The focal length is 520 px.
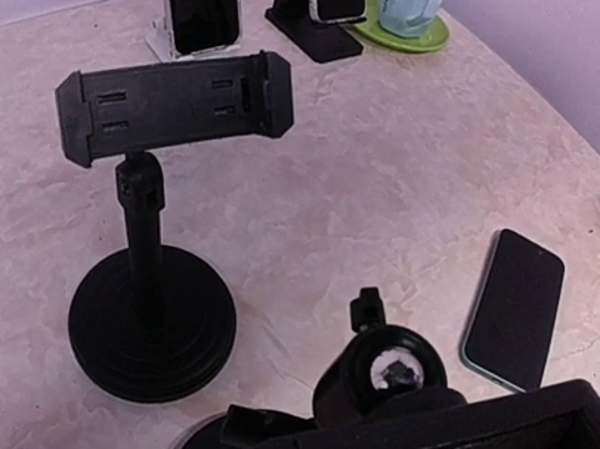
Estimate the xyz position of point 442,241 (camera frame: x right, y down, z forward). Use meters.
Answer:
(0.121, 0.013, 0.433)

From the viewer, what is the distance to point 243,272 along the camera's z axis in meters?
0.375

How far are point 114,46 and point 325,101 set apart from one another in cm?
23.4

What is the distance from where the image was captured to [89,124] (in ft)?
0.448

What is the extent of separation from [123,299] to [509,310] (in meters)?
0.292

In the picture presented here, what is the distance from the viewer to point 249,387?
32.3cm

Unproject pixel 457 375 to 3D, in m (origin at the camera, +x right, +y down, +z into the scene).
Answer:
(0.115, 0.108, 0.356)

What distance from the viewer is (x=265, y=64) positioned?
160mm

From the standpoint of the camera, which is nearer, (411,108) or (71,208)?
(71,208)

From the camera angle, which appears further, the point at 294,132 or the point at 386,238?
the point at 294,132

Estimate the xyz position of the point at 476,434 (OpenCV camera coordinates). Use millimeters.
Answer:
(32, 37, 85)

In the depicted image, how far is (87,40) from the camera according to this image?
518 mm

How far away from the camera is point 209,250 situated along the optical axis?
0.381 metres

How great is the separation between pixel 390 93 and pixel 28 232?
1.267 ft

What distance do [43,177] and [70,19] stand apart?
254 millimetres

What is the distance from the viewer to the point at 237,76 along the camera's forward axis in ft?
0.558

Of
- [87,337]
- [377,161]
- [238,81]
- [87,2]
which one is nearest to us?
[238,81]

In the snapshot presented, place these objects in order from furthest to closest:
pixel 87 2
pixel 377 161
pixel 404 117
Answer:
pixel 87 2
pixel 404 117
pixel 377 161

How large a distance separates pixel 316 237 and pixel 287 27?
0.301 metres

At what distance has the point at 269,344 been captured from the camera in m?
0.344

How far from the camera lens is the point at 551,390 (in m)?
0.094

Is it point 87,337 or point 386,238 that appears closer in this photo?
point 87,337

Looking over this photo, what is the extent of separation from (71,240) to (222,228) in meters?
0.115
